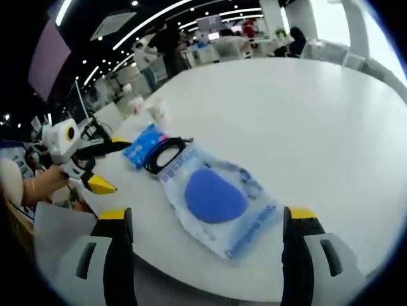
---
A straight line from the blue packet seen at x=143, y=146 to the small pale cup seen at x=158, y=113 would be 11.6 centimeters long.
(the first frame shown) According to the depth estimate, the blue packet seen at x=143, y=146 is 34.4 centimeters from the camera.
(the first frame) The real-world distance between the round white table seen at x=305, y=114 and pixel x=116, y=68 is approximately 559.4 centimeters.
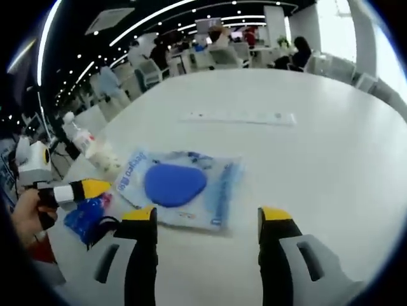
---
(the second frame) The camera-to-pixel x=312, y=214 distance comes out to 12.0 centimeters.
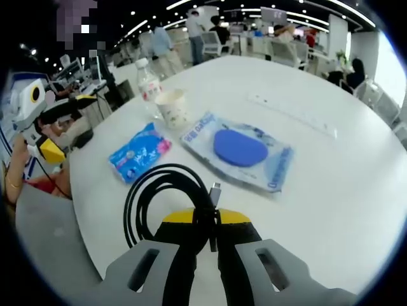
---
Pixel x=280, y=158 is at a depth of 20.7 centimeters.
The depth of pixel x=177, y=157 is 26.0 centimeters.
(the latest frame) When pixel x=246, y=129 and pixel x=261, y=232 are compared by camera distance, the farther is pixel x=246, y=129.
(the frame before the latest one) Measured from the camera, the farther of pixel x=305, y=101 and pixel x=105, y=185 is pixel x=305, y=101.
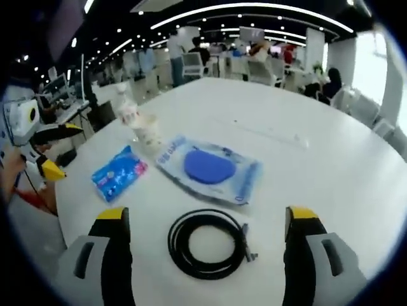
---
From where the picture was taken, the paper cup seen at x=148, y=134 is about 28.9 centimeters away.
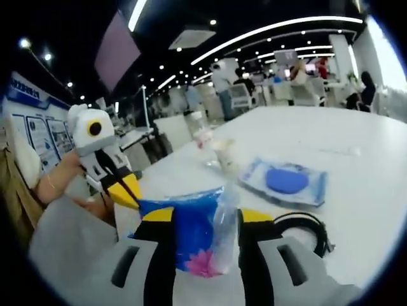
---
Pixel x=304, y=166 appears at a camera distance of 27.1 centimeters.
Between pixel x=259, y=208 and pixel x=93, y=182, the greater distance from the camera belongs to pixel x=259, y=208.
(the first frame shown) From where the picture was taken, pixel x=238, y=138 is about 28.0 centimeters away.
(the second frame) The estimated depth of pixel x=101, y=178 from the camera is 25.6 centimeters.
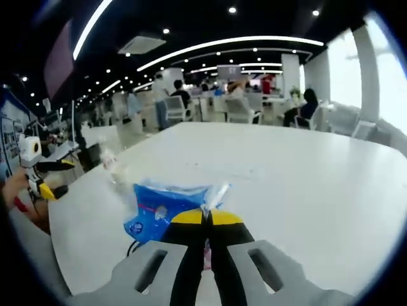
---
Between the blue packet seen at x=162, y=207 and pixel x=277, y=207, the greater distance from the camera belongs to pixel x=277, y=207.
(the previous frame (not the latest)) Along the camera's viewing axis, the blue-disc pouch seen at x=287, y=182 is 25.0 centimeters out.
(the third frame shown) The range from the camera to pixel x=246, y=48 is 320.9 centimeters.
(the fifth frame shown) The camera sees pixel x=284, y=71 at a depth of 230.3 centimeters.
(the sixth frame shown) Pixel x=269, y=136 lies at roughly 66.1 centimeters from the camera.
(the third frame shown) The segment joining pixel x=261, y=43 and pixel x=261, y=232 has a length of 510.1 centimeters.
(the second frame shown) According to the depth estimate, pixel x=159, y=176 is 21.2 centimeters from the camera.
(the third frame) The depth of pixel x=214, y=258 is 13.6 centimeters.
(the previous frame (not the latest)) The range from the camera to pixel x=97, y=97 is 323.5 centimeters.
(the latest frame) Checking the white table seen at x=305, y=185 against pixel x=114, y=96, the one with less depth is the white table seen at x=305, y=185.
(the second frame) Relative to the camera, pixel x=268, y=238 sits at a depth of 6.4 centimeters.
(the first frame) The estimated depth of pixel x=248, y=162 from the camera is 23.3 centimeters.
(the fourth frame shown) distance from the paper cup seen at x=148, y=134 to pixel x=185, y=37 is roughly 374.5 centimeters
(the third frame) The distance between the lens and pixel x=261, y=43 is 318.0 centimeters.
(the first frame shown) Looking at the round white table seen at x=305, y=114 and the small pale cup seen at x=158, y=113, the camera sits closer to the round white table.
